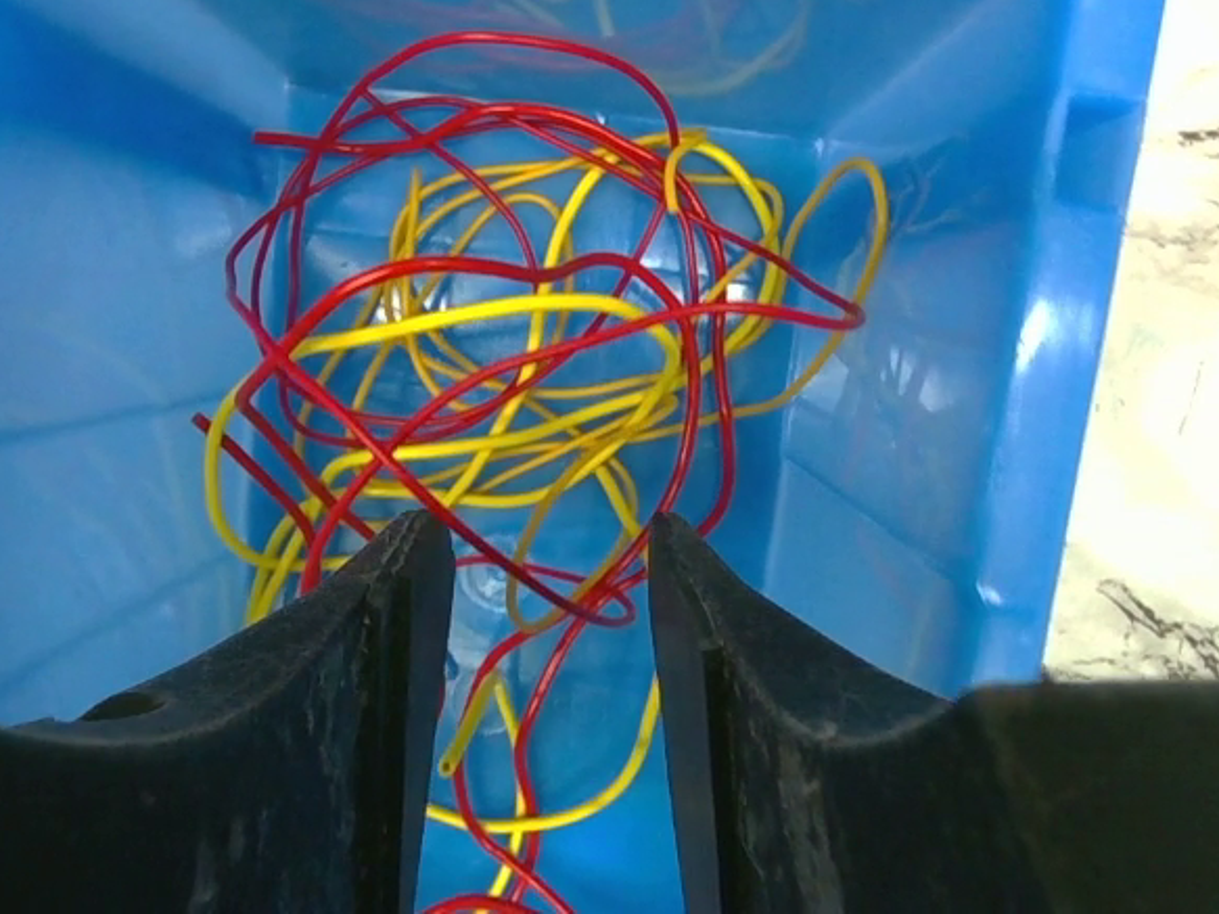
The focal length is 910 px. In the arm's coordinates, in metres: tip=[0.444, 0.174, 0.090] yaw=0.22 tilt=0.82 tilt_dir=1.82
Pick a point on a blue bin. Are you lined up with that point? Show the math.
Blue bin: at (3, 331)
Where the gripper would land, going straight down: (566, 483)
Gap right in the picture ≈ -0.073 m
Gap up in the picture ≈ 0.033 m
Picture right, in the arm's axes = (cos(yaw), sin(yaw)) = (cos(0.22), sin(0.22)) = (0.976, 0.218)
Picture up, in the arm's axes = (-sin(yaw), cos(yaw)) = (-0.218, 0.976)
Move = gap right · picture right + gap up · picture up = -0.073 · (0.976, 0.218) + 0.033 · (-0.218, 0.976) = (-0.078, 0.016) m
Target = tip + move = (0.444, 0.174) + (-0.078, 0.016) = (0.366, 0.190) m
Distance to move = √((-0.078)² + 0.016²) = 0.080 m
Lined up (within 0.02 m)? 0.080 ≥ 0.02, so no
